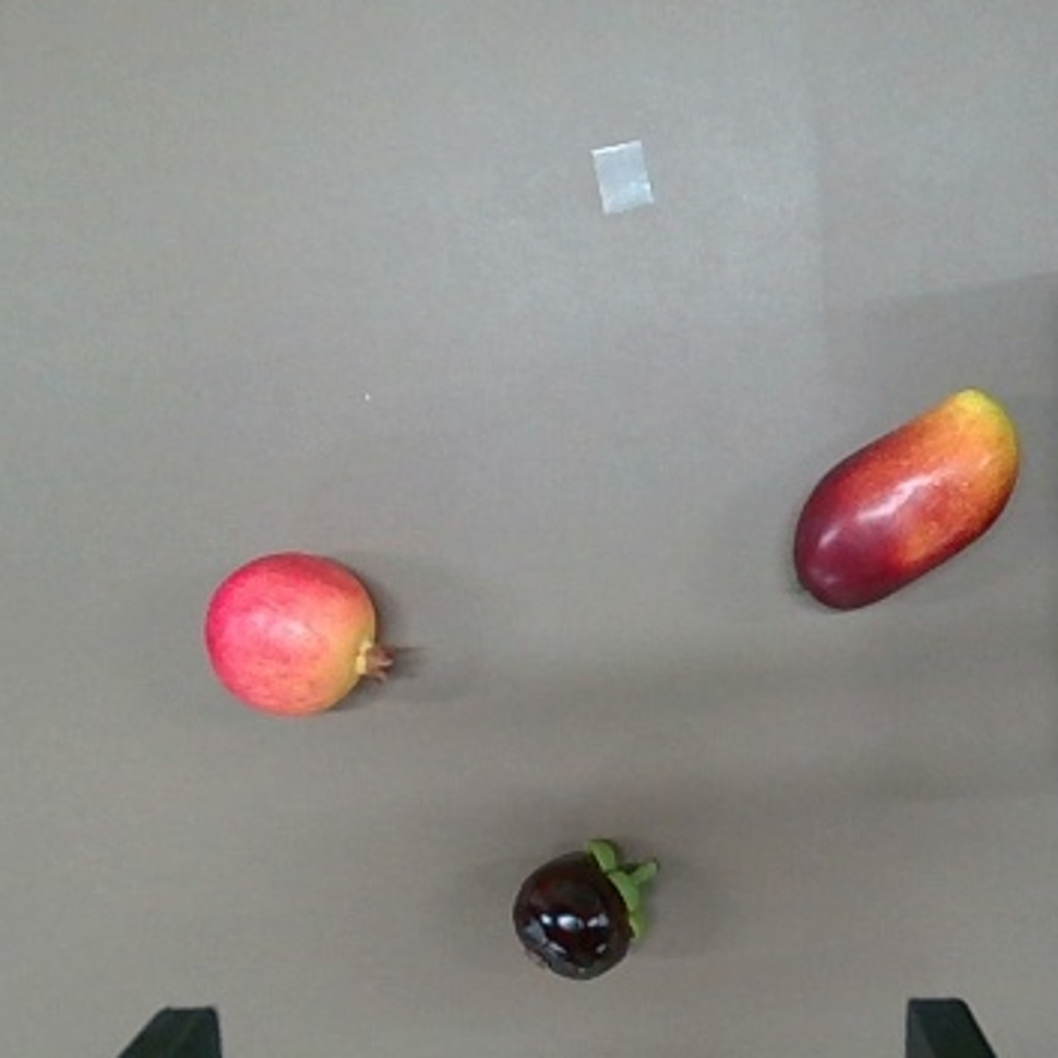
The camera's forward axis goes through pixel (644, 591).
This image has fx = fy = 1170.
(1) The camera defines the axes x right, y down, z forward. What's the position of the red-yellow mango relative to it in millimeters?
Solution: (116, -42, 511)
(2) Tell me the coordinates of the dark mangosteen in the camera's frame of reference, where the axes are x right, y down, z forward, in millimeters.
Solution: (-32, 154, 556)
